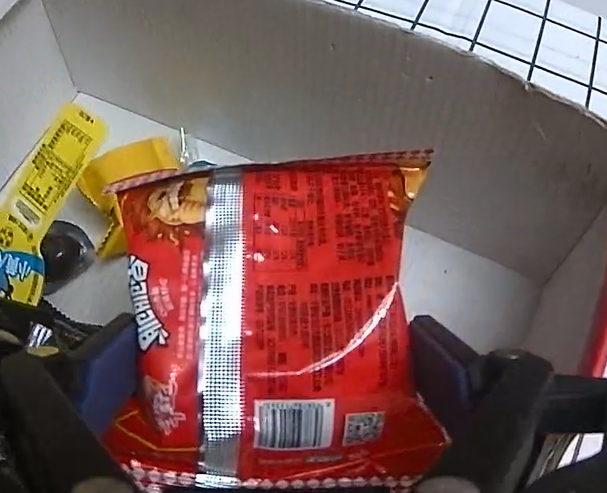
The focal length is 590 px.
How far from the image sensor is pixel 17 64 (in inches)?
10.11

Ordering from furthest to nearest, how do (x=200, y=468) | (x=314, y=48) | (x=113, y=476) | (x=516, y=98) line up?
1. (x=314, y=48)
2. (x=516, y=98)
3. (x=200, y=468)
4. (x=113, y=476)

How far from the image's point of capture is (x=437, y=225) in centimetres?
25.5

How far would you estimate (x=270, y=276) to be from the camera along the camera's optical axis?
136 mm

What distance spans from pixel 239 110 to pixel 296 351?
152 millimetres

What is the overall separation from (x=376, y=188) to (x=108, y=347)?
0.073 metres

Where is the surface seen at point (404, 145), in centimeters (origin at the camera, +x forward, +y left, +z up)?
(22.1, -3.9, 3.8)

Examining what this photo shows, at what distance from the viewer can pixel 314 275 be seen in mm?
136

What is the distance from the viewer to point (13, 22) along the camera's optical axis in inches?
9.49

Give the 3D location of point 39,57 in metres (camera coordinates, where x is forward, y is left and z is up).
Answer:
(0.268, 0.135, 0.095)

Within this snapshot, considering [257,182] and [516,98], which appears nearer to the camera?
[257,182]

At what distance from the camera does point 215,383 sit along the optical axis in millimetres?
128

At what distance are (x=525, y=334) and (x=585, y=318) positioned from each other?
0.090m

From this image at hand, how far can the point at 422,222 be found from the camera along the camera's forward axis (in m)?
0.260

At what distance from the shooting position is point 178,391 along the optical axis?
127 millimetres

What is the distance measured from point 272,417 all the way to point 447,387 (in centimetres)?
4.0

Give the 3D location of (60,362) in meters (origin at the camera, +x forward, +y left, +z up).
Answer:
(0.100, 0.044, -0.022)

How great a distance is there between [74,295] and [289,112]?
12.9cm

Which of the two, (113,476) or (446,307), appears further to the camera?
(446,307)

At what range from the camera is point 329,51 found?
20.1 centimetres

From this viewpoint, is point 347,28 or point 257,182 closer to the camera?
point 257,182

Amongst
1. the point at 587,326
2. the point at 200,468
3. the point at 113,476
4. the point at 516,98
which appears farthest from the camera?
the point at 516,98

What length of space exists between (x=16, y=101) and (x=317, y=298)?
21.6cm
